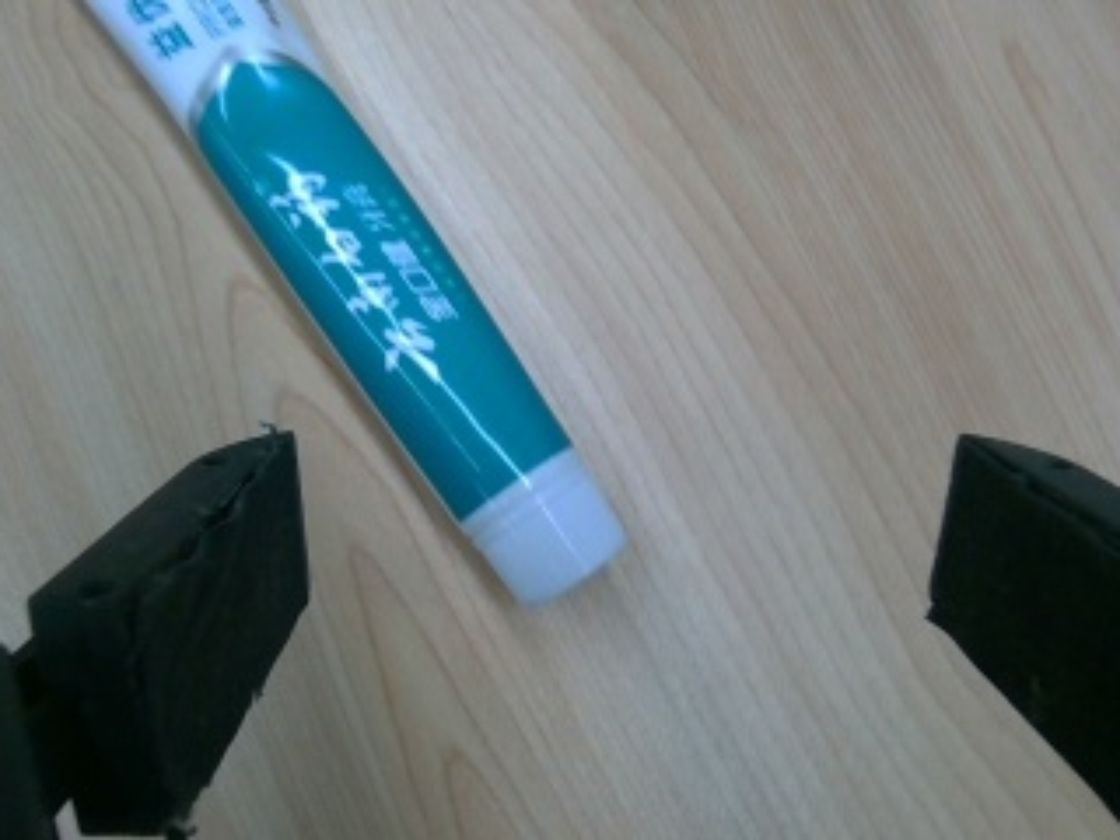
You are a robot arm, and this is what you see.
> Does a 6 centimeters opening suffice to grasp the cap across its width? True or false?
true
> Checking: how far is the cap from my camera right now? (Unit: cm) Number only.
15.1
